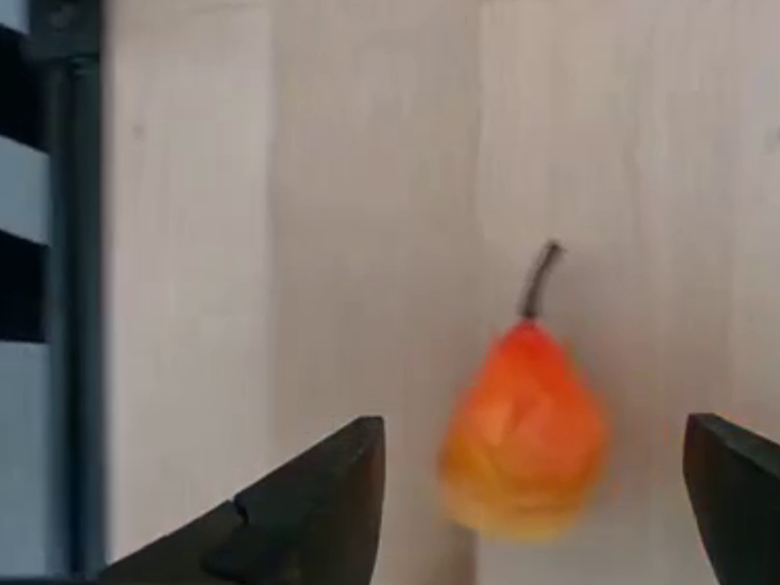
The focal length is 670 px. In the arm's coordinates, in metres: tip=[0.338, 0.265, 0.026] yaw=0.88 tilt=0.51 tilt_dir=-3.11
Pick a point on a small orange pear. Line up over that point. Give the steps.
Small orange pear: at (521, 432)
Going straight down, the gripper lands at: (532, 439)
Error right in the image ≈ -0.002 m
Error up in the image ≈ 0.001 m
Image right, in the arm's axes = (cos(yaw), sin(yaw)) = (cos(0.88), sin(0.88)) = (0.637, 0.771)
Image up, in the arm's axes = (-sin(yaw), cos(yaw)) = (-0.771, 0.637)
Move = error right × image right + error up × image up = -0.002 × (0.637, 0.771) + 0.001 × (-0.771, 0.637) = (-0.002, -0.001) m
New position = tip + move = (0.338, 0.265) + (-0.002, -0.001) = (0.336, 0.264) m
Distance to move = √((-0.002)² + (-0.001)²) = 0.002 m
Lined up before the move (within 0.02 m)? 0.002 < 0.02, so yes
